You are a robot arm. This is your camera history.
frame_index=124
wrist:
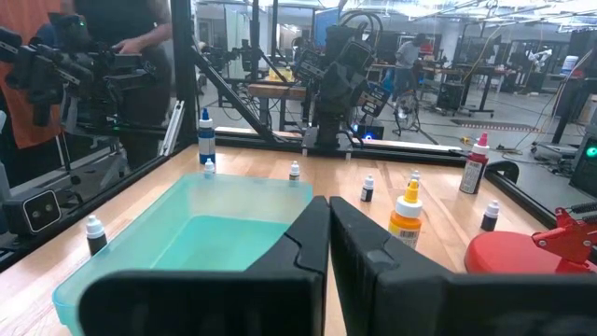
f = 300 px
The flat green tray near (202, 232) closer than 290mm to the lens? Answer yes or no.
No
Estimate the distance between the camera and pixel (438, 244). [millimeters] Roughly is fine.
427
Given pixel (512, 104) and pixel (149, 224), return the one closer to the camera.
pixel (149, 224)
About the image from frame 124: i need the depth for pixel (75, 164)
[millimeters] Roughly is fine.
2726
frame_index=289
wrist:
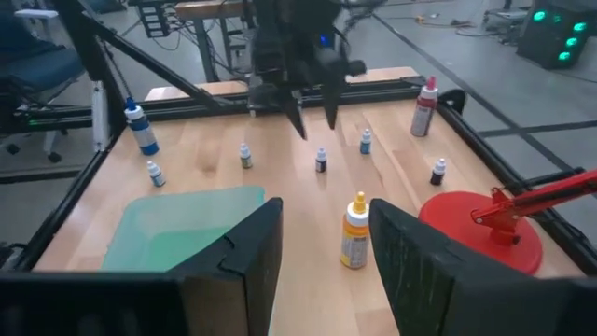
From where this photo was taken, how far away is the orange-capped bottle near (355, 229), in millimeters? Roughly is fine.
343
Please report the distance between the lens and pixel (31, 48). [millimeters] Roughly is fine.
2095
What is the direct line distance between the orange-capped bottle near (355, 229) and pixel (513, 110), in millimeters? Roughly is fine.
2771
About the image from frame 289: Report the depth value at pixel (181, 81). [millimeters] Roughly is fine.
657
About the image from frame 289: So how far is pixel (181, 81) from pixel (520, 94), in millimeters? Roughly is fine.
3038
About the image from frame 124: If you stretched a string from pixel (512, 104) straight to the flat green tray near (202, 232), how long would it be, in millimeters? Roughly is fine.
5368
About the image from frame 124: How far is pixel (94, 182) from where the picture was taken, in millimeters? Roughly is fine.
2411
